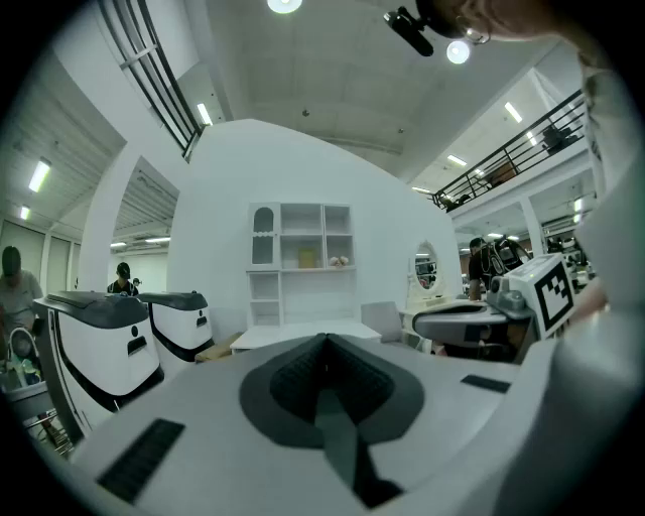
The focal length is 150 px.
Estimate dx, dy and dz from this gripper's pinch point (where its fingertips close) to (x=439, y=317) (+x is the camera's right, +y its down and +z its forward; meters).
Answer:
(0.128, 0.014, 0.032)

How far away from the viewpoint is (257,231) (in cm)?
126.3

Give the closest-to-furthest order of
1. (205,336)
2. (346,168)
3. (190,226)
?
(205,336)
(190,226)
(346,168)

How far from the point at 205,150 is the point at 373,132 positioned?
4580 millimetres

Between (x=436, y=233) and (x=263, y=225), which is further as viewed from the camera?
(x=436, y=233)

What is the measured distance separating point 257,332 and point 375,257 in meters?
1.38

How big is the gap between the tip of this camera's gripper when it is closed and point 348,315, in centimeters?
151.4

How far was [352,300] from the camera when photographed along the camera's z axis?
1495 millimetres

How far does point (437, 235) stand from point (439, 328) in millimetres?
2316

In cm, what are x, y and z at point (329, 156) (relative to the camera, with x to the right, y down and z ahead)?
(10.4, -136.8, 178.6)

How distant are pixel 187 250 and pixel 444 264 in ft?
10.60

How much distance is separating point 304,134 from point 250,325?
2484 mm

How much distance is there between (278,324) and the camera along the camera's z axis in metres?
1.35

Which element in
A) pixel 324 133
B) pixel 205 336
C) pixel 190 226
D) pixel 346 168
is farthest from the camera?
pixel 324 133

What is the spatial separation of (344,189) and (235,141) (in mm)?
1721

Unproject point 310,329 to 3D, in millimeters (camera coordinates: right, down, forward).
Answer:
(-86, 582, 1203)

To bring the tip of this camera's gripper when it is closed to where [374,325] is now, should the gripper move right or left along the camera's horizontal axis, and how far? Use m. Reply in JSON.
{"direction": "right", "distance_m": 0.523}

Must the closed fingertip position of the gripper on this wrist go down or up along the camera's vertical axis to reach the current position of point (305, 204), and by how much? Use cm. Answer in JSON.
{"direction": "up", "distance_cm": 57.9}

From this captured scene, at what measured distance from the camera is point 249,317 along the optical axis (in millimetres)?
1172

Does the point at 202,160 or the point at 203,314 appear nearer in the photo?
the point at 203,314

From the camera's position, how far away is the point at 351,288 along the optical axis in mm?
1534

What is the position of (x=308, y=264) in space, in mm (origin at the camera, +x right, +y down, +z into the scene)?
(-118, 47, 1447)

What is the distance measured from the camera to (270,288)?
1.43m

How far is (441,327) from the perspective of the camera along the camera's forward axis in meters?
0.13

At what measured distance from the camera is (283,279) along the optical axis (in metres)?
1.48

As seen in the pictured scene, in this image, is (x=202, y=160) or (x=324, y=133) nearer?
(x=202, y=160)

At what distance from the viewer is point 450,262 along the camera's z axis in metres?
1.79
